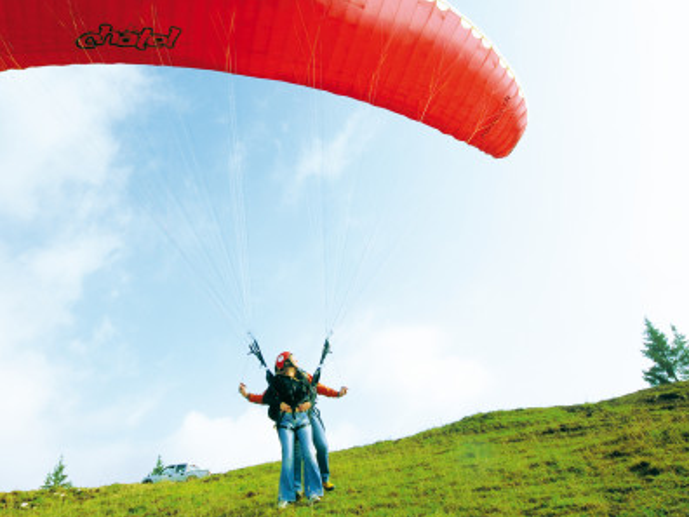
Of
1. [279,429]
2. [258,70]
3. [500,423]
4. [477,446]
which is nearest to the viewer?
[279,429]

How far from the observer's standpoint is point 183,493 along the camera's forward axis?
37.1 feet

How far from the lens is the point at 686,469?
7.20 m

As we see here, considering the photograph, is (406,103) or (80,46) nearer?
(80,46)

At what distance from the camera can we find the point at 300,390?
271 inches

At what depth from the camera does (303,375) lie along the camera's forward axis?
7025mm

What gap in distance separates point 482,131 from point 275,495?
7.76 metres

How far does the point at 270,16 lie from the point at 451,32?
115 inches

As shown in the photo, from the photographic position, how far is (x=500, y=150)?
10.3 metres

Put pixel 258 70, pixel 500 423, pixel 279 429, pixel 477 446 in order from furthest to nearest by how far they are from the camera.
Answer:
pixel 500 423 → pixel 477 446 → pixel 258 70 → pixel 279 429

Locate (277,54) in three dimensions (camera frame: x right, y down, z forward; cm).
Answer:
(-113, -332, 811)

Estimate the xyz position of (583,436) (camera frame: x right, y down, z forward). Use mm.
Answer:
(5010, 3776, 11350)

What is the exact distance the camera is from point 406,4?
25.8ft

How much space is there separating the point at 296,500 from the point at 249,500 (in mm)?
1884

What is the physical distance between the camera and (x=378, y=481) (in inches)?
358

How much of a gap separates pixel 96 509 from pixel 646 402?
573 inches

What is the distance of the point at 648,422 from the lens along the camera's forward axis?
11.3m

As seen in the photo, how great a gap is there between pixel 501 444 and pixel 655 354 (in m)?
37.5

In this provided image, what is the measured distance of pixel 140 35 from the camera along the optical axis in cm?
742

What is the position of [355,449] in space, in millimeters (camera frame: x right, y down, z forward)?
(269, 5978, 15887)

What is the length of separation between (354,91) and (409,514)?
669 cm

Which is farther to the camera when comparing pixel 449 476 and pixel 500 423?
pixel 500 423

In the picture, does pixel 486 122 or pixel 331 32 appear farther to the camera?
pixel 486 122
